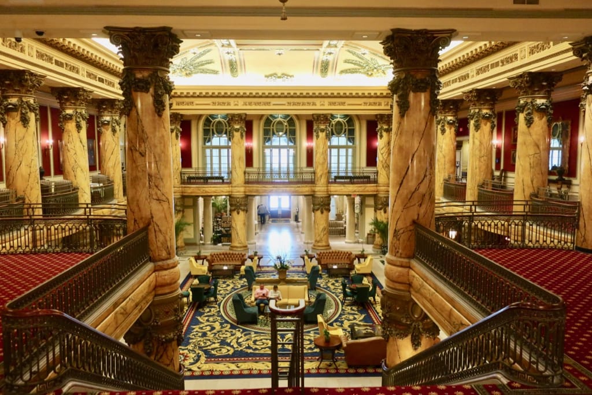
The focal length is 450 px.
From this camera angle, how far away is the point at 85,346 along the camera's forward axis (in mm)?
3873

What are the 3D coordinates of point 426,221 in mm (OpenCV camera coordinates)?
(2178, 396, 7480)

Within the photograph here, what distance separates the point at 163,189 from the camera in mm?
7238

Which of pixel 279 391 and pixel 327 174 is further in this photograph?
pixel 327 174

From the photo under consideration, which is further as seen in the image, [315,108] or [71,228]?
[315,108]

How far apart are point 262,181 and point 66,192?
9.75 m

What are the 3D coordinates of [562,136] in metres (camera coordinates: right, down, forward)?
(8.16, -1.86, 13.73)

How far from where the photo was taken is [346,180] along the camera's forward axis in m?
21.8

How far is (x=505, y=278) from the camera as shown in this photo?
179 inches

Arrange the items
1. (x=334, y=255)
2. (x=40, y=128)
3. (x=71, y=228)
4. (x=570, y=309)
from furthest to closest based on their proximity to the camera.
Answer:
1. (x=334, y=255)
2. (x=40, y=128)
3. (x=71, y=228)
4. (x=570, y=309)

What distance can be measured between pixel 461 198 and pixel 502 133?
154 inches

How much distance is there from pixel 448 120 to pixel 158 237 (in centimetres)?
1232

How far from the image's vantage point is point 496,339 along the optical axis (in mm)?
3826

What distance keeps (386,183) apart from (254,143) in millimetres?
6846

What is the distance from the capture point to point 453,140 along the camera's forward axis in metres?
16.3

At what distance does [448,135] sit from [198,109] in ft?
34.5

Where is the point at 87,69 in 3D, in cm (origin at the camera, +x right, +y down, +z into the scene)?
(-603, -370, 1296)

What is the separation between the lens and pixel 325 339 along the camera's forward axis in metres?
10.4

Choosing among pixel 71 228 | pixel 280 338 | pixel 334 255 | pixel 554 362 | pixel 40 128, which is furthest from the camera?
pixel 334 255

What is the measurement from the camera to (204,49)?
1753cm

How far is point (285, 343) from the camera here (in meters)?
4.38

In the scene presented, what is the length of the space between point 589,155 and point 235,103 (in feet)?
46.9

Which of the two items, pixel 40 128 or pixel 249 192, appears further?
pixel 249 192
